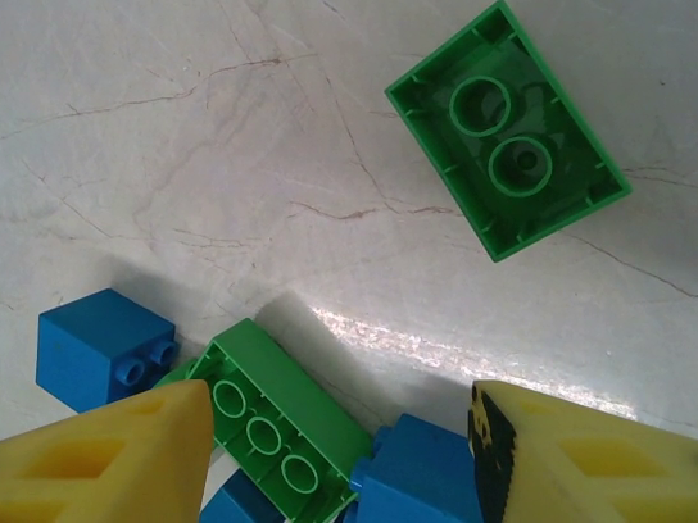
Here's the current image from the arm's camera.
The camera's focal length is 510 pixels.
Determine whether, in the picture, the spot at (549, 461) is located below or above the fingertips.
below
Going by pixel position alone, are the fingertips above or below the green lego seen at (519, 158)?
below
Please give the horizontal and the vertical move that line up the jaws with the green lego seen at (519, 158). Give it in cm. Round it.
right by 4 and up by 3
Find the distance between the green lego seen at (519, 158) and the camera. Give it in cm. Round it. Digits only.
11
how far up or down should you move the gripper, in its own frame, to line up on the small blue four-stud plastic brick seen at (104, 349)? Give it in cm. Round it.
down by 5
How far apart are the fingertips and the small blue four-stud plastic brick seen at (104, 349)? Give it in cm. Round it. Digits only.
12
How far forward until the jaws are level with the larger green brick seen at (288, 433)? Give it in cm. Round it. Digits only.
4
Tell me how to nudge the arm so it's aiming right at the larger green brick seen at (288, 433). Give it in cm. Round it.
left by 2 and down by 6
